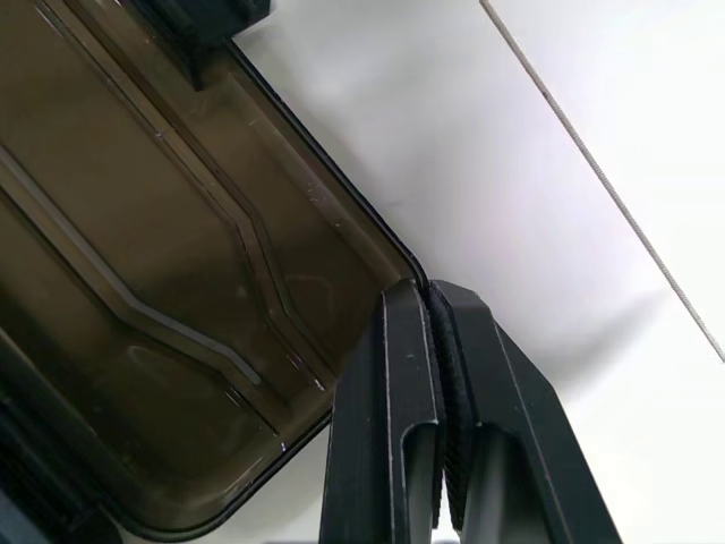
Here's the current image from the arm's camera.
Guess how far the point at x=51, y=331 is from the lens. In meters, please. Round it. 0.09 m.
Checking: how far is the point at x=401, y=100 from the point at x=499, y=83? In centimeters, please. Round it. About 3 cm, straight-line.
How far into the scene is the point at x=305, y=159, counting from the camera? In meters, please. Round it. 0.11 m.
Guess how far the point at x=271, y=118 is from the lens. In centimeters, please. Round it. That's 11 cm.
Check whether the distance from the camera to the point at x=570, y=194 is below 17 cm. yes
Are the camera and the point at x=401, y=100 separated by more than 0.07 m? yes
